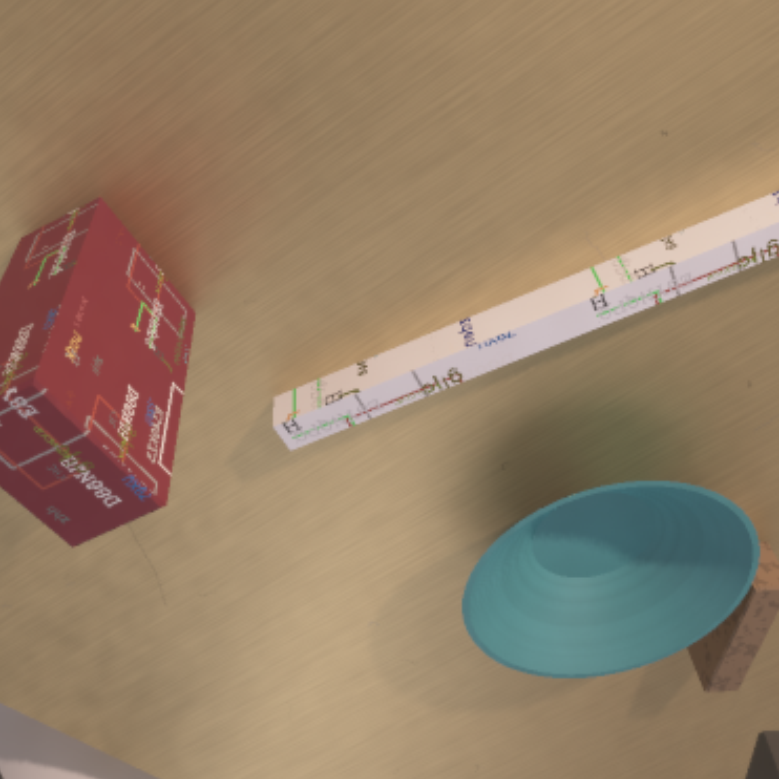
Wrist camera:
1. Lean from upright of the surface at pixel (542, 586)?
49°
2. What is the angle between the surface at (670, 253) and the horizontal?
89°
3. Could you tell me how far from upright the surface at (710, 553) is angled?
49°
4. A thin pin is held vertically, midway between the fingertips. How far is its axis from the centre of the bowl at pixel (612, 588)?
15.8 cm
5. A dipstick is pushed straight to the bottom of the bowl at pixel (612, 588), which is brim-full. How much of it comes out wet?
2.3 cm
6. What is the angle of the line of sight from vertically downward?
40°
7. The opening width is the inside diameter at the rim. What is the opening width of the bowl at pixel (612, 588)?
9.6 cm
